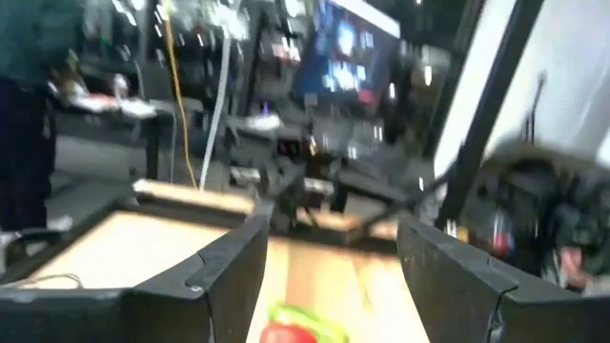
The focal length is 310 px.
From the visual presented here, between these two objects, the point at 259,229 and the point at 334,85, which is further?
the point at 334,85

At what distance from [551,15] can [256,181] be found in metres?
3.754

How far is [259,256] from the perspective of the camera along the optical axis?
0.304 feet

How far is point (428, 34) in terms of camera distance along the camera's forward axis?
3293mm

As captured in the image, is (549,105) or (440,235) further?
(549,105)

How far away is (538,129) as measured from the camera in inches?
125.07

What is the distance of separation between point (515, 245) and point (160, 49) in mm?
3052

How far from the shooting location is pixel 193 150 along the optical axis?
2.490 m

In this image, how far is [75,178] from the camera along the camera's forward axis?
2.322 metres

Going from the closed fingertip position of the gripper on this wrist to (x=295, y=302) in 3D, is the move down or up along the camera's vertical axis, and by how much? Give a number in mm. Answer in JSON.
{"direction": "down", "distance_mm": 193}

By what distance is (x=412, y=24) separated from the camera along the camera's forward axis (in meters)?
3.300

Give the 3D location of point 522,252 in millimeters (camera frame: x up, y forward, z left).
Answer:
(-189, 747, -526)

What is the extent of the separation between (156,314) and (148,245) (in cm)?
61.0

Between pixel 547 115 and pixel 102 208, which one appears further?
pixel 547 115

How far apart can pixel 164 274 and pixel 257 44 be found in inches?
43.73

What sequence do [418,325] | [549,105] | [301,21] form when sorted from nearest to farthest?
[418,325]
[301,21]
[549,105]

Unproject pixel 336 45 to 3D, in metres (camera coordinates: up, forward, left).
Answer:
(0.408, 0.968, -0.092)

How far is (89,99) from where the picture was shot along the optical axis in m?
1.758

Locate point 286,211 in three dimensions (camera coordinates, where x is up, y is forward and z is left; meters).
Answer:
(-0.082, 0.679, 0.047)

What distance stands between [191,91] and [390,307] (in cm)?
285.2

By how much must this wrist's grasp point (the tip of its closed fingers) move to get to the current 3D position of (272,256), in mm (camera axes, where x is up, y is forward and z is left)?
(-145, 507, 81)

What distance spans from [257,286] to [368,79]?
1132 mm

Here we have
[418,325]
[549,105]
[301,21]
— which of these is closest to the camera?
[418,325]

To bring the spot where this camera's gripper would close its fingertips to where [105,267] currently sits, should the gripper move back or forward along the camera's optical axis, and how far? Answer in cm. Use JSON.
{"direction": "forward", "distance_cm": 39.0}

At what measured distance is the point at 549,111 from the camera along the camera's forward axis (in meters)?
3.103

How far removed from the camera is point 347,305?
528mm

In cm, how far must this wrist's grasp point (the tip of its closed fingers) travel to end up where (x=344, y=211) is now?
83.2
